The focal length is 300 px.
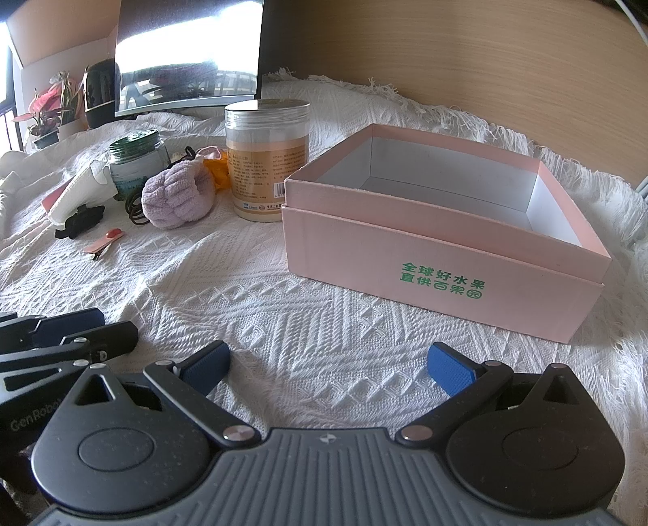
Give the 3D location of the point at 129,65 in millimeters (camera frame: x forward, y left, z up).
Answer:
(541, 554, 579)

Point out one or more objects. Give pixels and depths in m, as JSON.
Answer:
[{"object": "tall beige jar", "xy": [267, 162], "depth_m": 0.233}, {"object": "black scrunchie", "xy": [79, 221], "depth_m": 0.256}, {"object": "fluffy lilac headband", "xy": [178, 197], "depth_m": 0.231}, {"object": "green-lidded jar", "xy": [136, 162], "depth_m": 0.271}, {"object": "pink hair clip", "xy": [103, 243], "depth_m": 0.230}]

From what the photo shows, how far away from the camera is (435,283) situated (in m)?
0.167

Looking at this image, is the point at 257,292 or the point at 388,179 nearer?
the point at 257,292

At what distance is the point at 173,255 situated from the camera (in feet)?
0.751

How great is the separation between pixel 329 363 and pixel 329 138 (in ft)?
1.003

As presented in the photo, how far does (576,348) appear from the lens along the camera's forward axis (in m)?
0.149

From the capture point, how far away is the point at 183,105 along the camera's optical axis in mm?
459

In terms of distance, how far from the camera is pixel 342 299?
191 millimetres

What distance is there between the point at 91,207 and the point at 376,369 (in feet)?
1.164

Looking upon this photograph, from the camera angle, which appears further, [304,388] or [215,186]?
[215,186]

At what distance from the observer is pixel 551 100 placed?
0.234 meters

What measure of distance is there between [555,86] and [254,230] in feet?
1.210

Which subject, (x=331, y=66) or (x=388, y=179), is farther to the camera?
(x=331, y=66)

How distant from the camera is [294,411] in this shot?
131 mm

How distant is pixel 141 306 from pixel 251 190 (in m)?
0.134

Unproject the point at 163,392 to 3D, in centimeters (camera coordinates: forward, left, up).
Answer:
(6.7, 4.4, -3.1)

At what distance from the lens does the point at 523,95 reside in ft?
0.836
